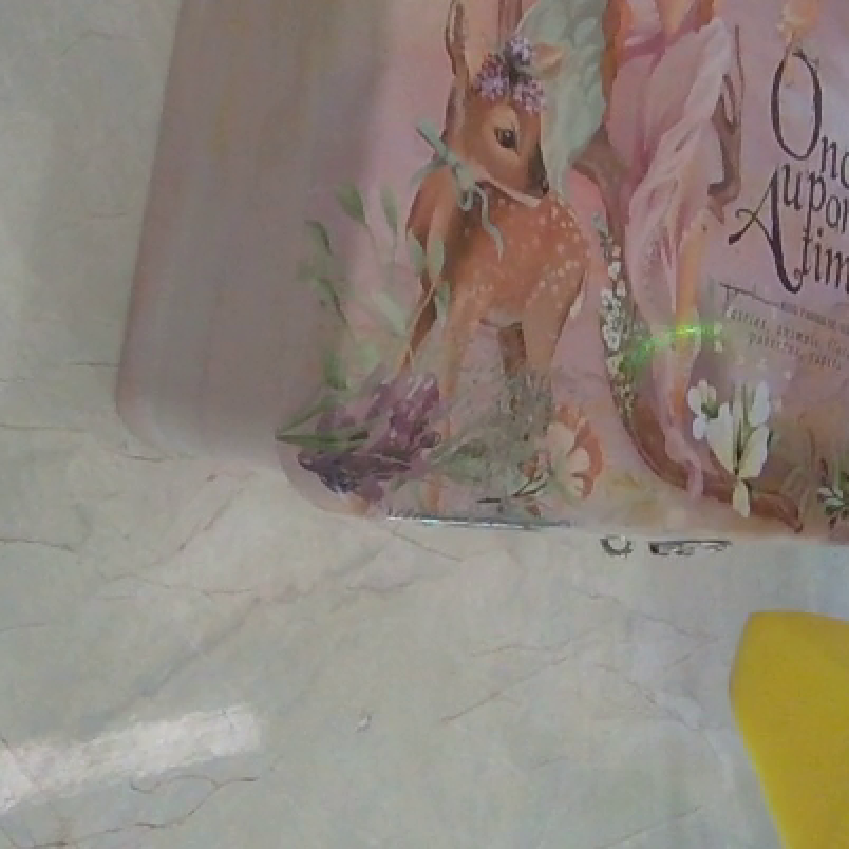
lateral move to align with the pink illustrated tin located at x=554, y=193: 4.5 cm right
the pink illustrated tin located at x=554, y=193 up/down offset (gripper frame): 3.0 cm up
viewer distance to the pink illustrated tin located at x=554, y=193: 15.4 cm
